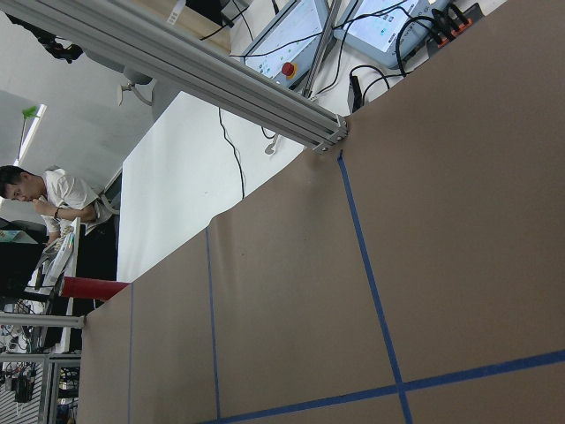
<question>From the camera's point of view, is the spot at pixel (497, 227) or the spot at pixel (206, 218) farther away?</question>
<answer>the spot at pixel (206, 218)</answer>
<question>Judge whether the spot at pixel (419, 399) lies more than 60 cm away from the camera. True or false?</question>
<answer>false</answer>
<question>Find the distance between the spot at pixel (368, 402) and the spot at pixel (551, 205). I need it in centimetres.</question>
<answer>32.2 cm</answer>
